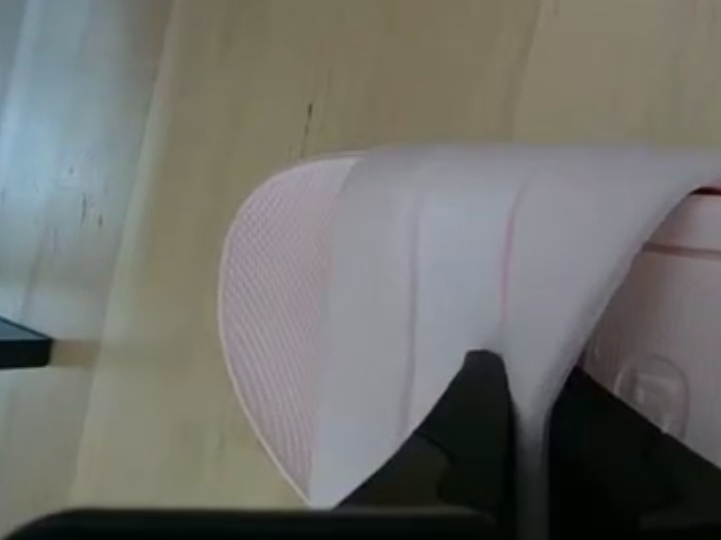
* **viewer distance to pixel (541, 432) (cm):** 7.6
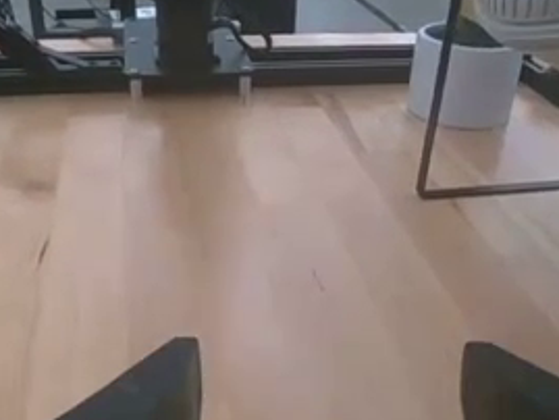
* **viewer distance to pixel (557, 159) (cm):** 58.9
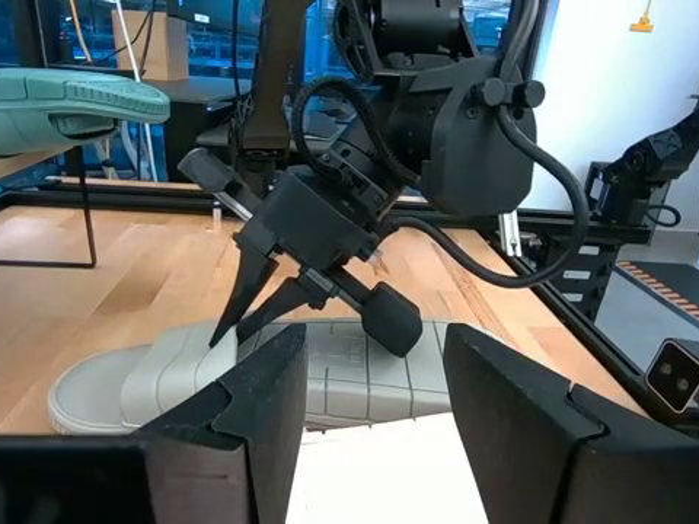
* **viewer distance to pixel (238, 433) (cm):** 6.0
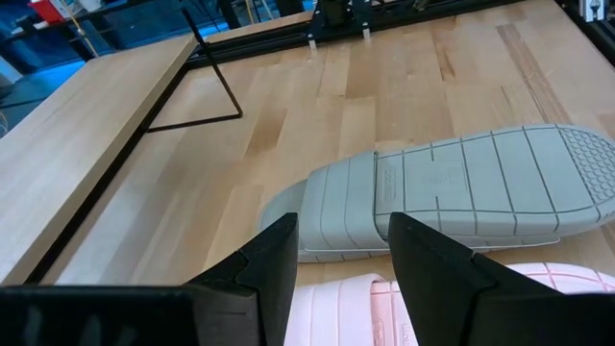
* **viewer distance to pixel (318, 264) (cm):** 31.2
